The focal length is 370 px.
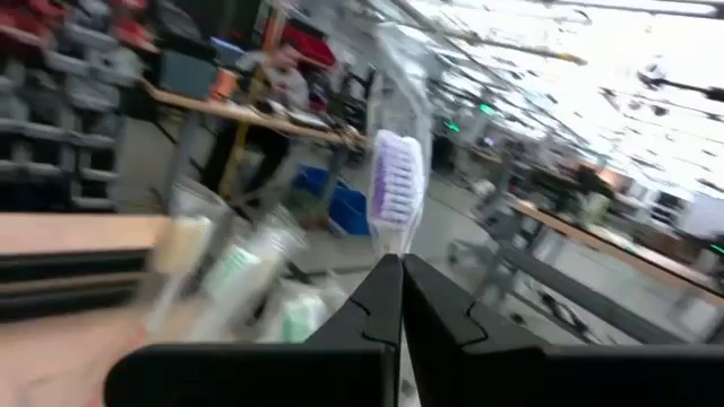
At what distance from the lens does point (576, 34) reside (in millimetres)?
3850

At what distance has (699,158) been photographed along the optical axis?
3.44m

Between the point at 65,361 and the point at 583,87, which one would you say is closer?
the point at 65,361

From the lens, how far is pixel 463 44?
4.85 metres

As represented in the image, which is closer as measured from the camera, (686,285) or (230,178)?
(686,285)

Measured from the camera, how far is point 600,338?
2253mm

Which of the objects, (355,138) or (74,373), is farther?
(355,138)

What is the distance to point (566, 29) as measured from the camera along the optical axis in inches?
153.61

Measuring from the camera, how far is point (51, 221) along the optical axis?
1.316 ft

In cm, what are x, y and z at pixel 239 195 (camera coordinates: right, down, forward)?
(-88.6, -7.3, 259.4)

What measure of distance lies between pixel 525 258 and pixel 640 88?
2.64m

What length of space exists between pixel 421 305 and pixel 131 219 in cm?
49.8

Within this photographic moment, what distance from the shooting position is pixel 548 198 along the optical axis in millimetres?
2570

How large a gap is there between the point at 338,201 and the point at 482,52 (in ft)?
10.11

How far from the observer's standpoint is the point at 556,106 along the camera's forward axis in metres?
4.24

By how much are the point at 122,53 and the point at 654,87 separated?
4.38 m

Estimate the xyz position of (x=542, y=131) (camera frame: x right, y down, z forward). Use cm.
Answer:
(217.1, -89.5, 441.2)

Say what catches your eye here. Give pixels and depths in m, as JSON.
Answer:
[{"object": "purple-bristled toothbrush", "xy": [395, 185], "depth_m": 0.108}]
